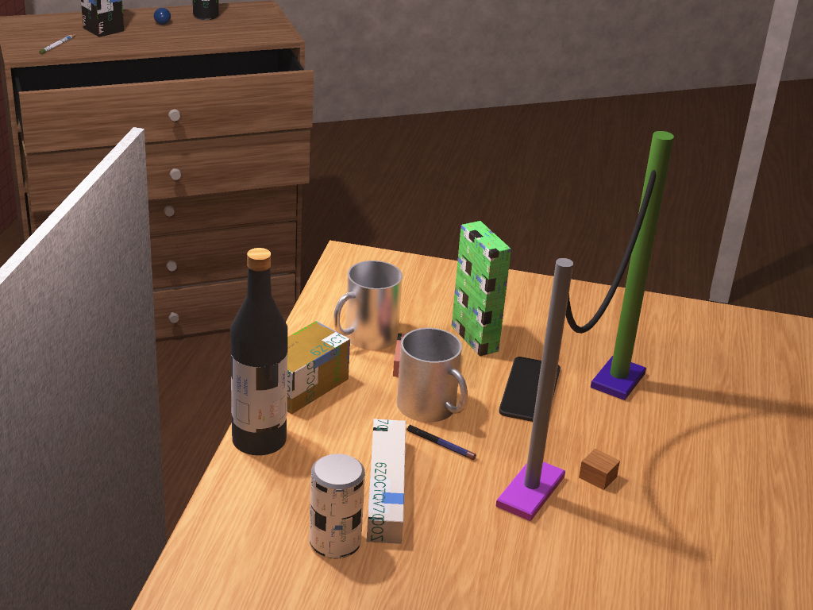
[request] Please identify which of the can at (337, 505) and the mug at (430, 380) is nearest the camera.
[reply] The can
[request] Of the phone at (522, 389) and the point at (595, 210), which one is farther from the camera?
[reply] The point at (595, 210)
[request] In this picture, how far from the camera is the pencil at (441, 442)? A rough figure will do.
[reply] About 1.8 m
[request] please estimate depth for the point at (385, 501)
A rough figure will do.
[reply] About 1.7 m
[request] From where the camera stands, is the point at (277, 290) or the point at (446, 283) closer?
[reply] The point at (446, 283)
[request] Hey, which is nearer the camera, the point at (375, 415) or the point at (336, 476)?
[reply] The point at (336, 476)
